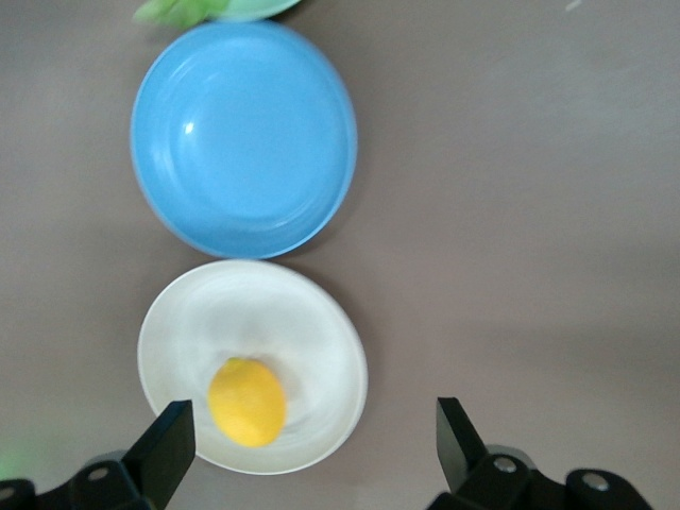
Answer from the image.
**How far to the side of the end effector does the lemon at (248, 400) lie in centimeters? Round it. Return JSON. Positive means left.**
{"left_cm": 7}

**The lemon at (248, 400) — depth in centimeters? Round it. Return JSON.**
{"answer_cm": 37}

**What's the camera depth reading for the plate at (319, 328) in centimeters? Round it. Return JSON.**
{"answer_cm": 39}

